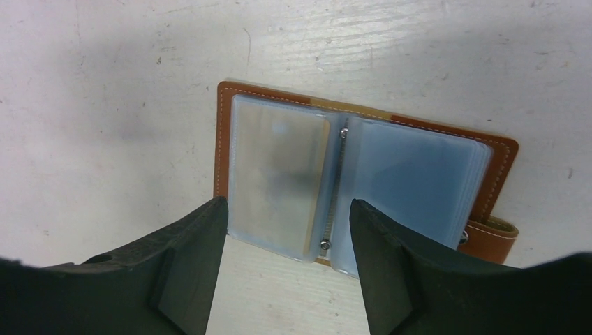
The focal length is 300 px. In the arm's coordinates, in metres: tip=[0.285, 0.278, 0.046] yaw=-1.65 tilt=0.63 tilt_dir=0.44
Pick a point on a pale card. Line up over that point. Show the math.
Pale card: at (278, 178)
Going straight down, the gripper lands at: (303, 184)
Error right in the image: about -0.016 m
Error up in the image: about 0.002 m
Image right, in the arm's axes = (cos(yaw), sin(yaw)) = (cos(-1.65), sin(-1.65)) = (-0.079, -0.997)
Image up, in the arm's axes = (-sin(yaw), cos(yaw)) = (0.997, -0.079)
Move = error right * image right + error up * image up = -0.016 * (-0.079, -0.997) + 0.002 * (0.997, -0.079) = (0.003, 0.016) m
Target = tip + move = (0.285, 0.278) + (0.003, 0.016) = (0.288, 0.294) m
Length of the move = sqrt(0.003^2 + 0.016^2) = 0.016 m
Lined up already (within 0.02 m)? 0.016 < 0.02, so yes
